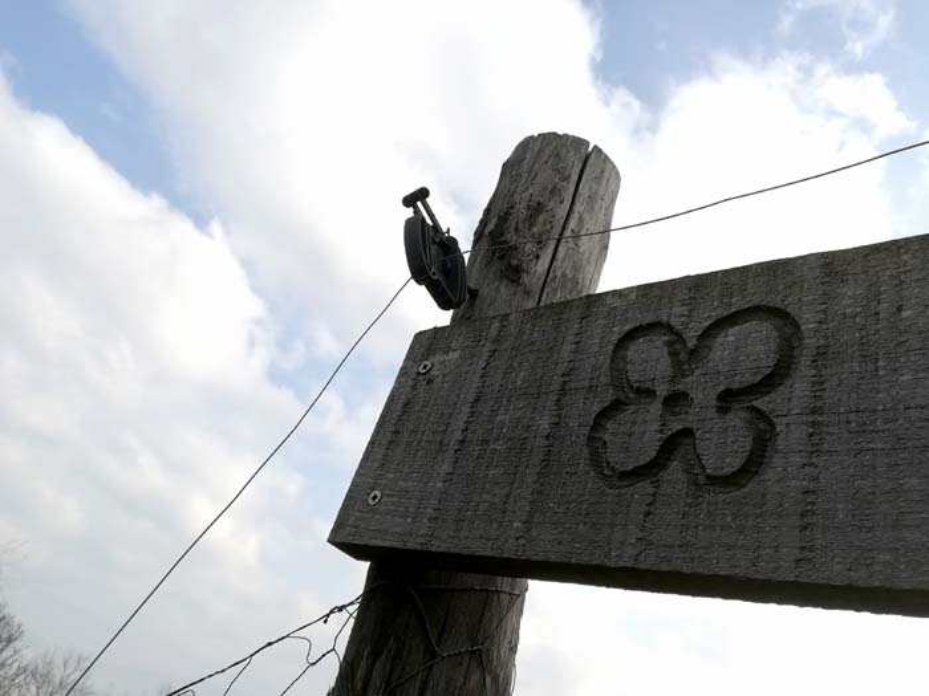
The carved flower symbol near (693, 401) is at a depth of 67 centimetres.
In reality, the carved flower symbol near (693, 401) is 14 centimetres wide.
